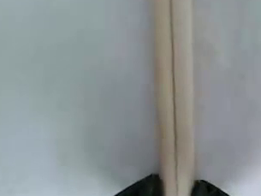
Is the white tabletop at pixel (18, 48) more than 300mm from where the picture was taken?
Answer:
no
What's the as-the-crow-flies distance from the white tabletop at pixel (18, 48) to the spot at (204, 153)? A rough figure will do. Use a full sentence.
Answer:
The white tabletop at pixel (18, 48) and the spot at (204, 153) sit about 71mm from each other.
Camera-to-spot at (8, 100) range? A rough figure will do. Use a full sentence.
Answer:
The distance from the camera to the spot at (8, 100) is 136mm.
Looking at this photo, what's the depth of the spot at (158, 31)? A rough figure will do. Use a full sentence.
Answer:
The distance between the lens and the spot at (158, 31) is 129mm.
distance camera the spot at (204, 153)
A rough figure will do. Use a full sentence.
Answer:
Looking through the camera, the spot at (204, 153) is about 134mm away.
